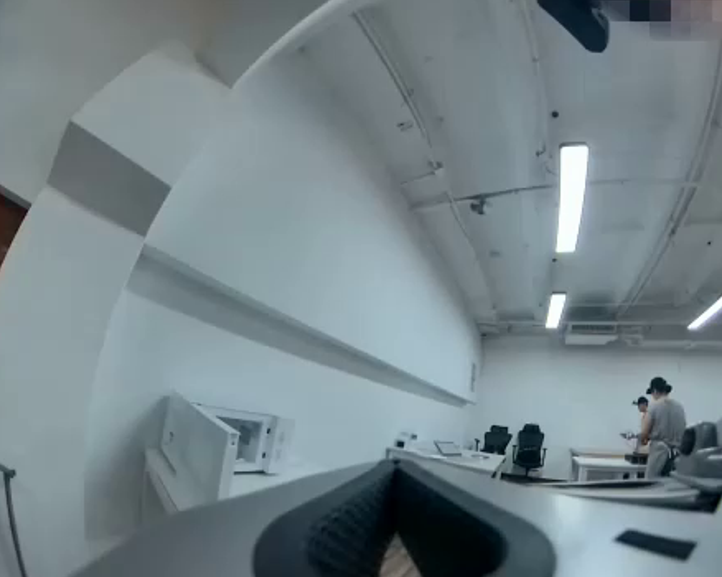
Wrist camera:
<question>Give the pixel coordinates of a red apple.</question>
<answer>red apple not found</answer>
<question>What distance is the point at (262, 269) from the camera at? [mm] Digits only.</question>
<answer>1142</answer>
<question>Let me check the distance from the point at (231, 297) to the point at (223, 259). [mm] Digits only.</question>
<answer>225</answer>
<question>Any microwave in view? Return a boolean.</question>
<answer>true</answer>
